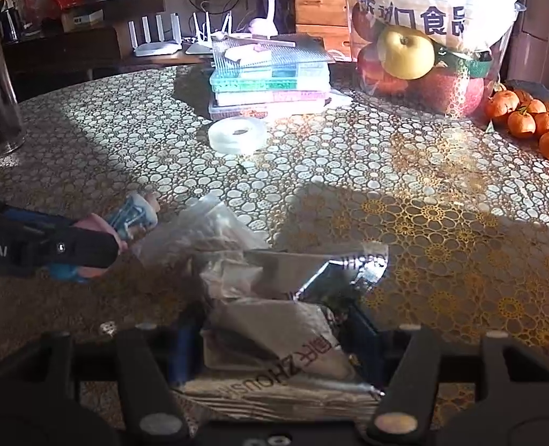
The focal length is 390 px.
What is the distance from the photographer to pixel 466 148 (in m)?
0.384

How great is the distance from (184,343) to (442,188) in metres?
0.293

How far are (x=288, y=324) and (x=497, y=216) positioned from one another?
0.861 feet

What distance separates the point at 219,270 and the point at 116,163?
301mm

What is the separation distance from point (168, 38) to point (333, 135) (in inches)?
68.11

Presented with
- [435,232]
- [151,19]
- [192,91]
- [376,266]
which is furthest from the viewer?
[151,19]

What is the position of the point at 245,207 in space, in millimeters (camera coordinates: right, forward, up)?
(-24, 322, 12)

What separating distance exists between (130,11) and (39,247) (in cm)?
191.3

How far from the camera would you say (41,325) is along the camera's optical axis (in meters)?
0.235

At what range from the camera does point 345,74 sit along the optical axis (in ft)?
1.634

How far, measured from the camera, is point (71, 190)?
1.166ft

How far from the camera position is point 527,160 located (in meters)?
0.366

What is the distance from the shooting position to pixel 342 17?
55.26 inches

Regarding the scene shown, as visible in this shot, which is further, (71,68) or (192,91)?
(71,68)

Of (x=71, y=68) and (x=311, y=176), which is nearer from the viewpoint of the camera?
(x=311, y=176)

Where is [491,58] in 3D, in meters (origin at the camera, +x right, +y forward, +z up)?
(0.247, 0.380, 0.187)

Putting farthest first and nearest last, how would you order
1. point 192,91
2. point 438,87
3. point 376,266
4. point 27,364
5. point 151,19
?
point 151,19 > point 192,91 > point 438,87 > point 376,266 > point 27,364

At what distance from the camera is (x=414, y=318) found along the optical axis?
9.15 inches

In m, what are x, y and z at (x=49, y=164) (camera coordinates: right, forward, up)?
(-0.255, 0.398, 0.065)

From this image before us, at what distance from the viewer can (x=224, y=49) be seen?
1.542ft

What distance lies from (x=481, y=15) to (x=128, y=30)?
1810 mm

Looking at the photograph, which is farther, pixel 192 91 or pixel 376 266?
pixel 192 91

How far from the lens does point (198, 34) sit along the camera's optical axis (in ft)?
5.763
